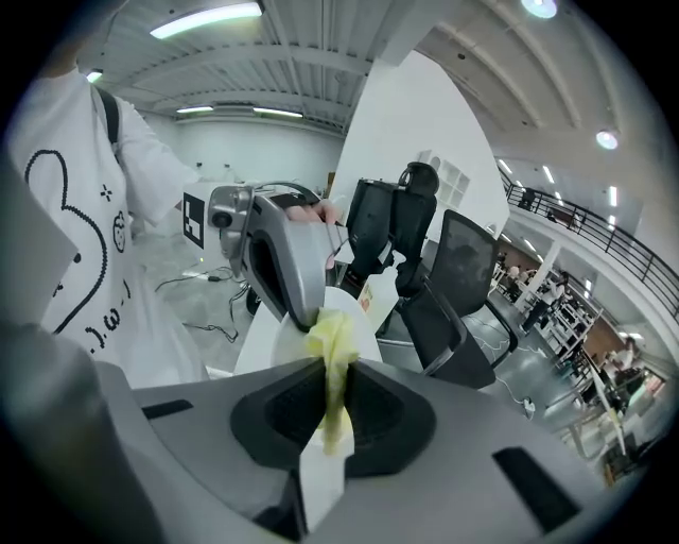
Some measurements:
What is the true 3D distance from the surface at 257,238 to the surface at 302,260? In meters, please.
0.053

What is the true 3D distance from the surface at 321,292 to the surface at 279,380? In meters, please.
0.064

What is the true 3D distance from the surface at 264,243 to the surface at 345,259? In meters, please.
0.901

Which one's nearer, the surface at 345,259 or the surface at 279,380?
surface at 279,380

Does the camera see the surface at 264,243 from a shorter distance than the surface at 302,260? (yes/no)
No.

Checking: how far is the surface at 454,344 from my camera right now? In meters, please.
0.433

